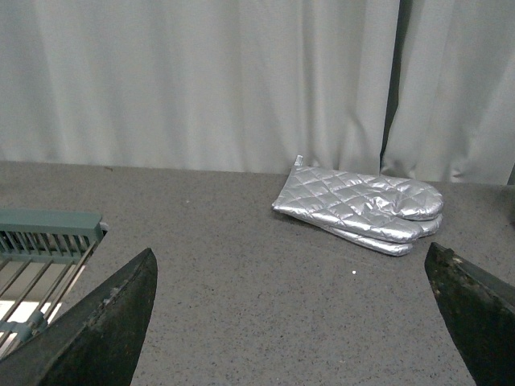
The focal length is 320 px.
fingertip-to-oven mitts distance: 0.421 m
